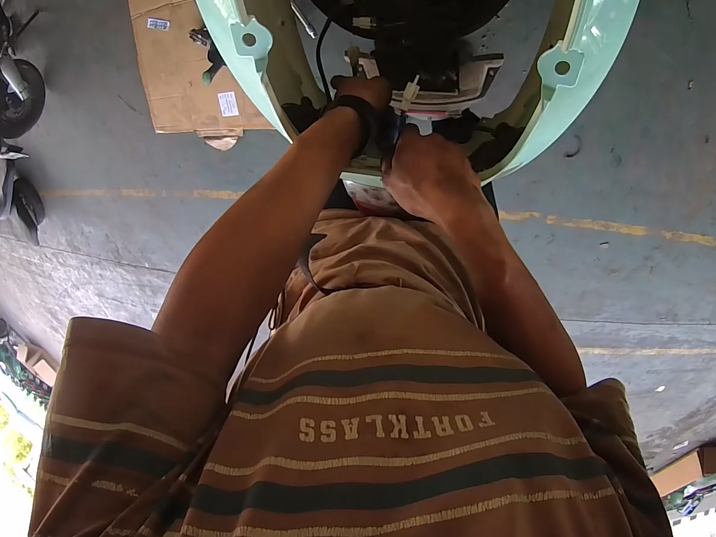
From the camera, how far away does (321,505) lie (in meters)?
0.154

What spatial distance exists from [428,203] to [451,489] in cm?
22.8

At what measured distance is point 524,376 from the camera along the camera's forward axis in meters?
0.255

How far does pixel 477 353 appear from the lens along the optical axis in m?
0.267

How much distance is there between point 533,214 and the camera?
4.388 feet

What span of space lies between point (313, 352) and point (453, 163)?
204 mm

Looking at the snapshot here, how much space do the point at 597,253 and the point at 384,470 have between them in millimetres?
1564

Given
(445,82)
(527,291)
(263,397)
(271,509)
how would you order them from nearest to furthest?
(271,509), (263,397), (527,291), (445,82)

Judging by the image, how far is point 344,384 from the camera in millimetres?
230

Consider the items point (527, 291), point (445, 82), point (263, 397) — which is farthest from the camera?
point (445, 82)

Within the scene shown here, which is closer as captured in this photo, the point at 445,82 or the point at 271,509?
the point at 271,509

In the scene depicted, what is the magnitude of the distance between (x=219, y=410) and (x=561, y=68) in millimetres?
374

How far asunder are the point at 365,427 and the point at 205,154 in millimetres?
1600

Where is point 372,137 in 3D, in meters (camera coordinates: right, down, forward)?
(0.015, -0.134, 0.363)

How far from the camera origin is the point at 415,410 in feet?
0.710

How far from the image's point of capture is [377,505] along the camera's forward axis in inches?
6.13

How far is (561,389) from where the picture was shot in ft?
0.927

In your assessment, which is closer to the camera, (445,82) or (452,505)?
(452,505)

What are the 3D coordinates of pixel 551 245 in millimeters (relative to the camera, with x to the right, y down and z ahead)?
(812, -89, 1400)

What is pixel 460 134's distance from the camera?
1.025m

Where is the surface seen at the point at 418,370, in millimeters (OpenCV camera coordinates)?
(41, 70, 244)

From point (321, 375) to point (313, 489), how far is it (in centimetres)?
8.9
